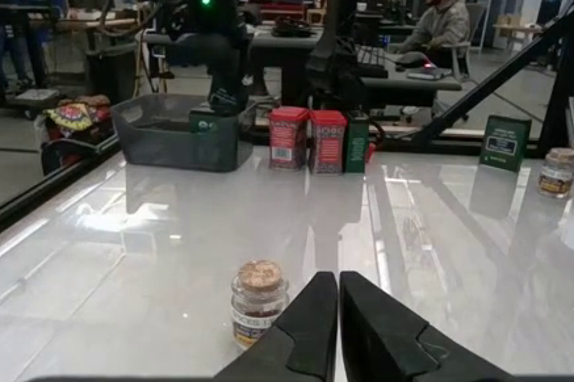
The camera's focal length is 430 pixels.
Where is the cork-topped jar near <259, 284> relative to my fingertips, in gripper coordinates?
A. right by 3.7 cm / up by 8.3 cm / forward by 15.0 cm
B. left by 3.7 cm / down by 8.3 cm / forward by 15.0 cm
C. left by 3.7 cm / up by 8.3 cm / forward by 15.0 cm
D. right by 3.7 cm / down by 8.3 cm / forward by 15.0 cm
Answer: B
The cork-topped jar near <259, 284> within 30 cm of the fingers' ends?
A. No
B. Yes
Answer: B
